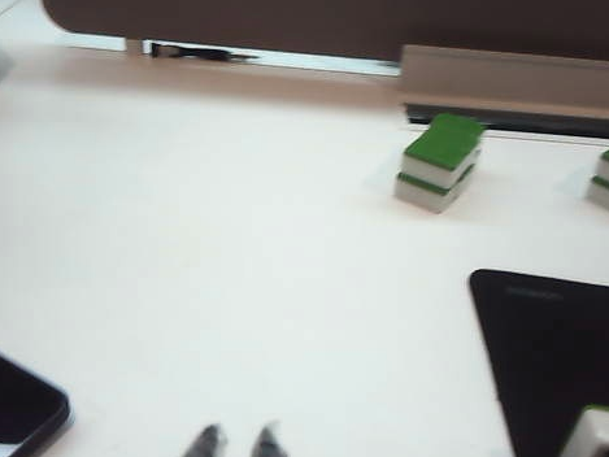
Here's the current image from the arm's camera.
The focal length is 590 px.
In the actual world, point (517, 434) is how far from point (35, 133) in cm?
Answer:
Somewhere around 46.2 cm.
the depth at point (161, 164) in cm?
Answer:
Somewhere near 51.1 cm.
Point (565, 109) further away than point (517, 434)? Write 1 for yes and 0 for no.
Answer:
1
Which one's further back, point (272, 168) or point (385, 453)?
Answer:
Point (272, 168) is more distant.
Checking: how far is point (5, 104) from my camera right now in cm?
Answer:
About 57.7 cm from the camera.
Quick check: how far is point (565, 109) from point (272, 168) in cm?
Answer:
Close to 39.5 cm.
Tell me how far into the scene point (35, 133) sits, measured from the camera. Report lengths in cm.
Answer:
Roughly 53.4 cm from the viewpoint.
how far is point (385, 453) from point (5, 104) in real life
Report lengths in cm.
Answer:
49.6 cm or so.
